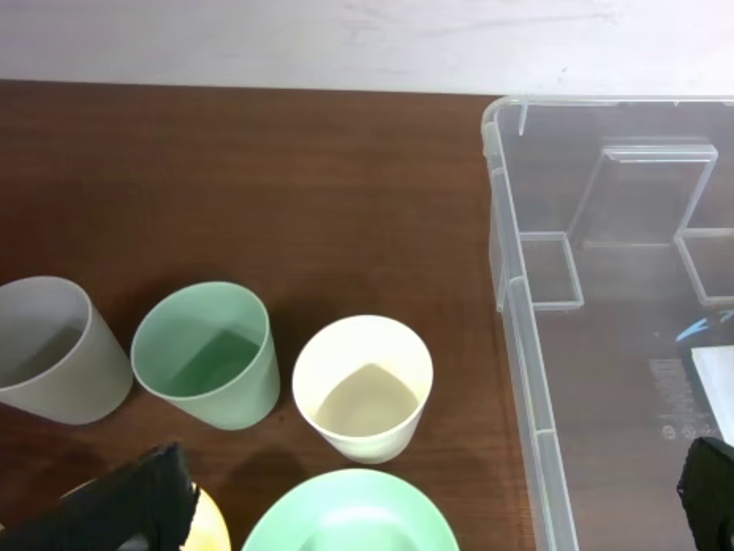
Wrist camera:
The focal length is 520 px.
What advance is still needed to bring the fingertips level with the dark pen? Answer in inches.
I can't find the dark pen in this picture.
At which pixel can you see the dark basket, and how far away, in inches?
I can't see the dark basket here.
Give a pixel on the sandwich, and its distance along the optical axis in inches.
I don't see the sandwich anywhere in the frame.
